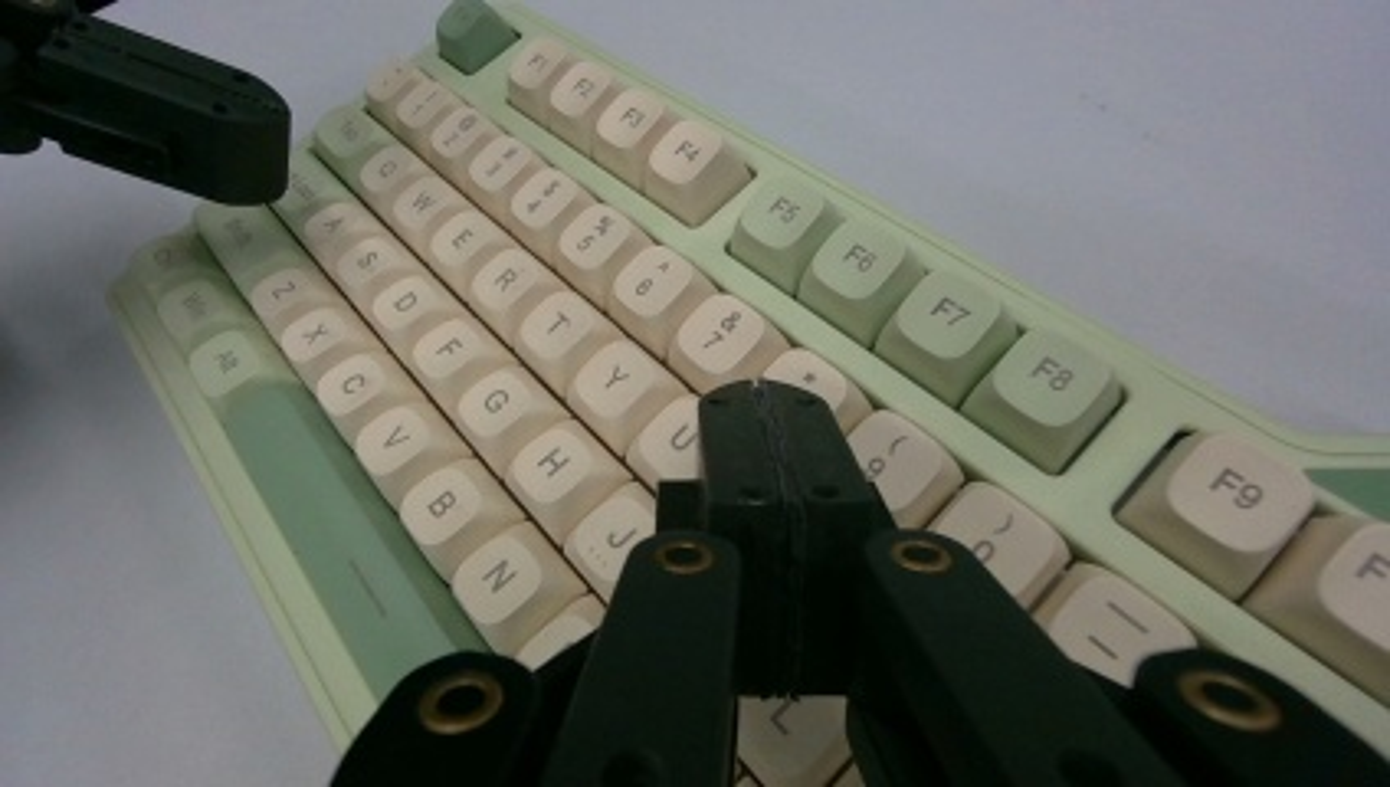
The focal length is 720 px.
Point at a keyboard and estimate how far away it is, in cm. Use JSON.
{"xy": [437, 336], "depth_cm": 14.8}
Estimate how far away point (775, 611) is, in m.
0.074
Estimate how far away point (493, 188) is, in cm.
16.5
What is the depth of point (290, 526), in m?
0.135
